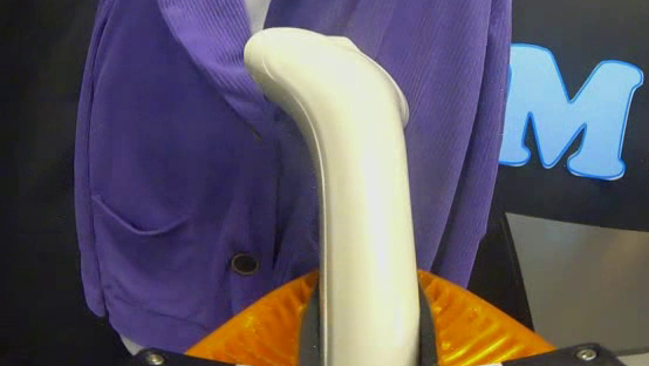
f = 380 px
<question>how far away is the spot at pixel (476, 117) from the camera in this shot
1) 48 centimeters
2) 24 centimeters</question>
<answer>2</answer>
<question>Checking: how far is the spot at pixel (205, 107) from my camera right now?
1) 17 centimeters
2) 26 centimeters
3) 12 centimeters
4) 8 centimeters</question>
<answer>2</answer>
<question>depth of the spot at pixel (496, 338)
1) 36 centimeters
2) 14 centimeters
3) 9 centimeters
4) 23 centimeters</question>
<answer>3</answer>
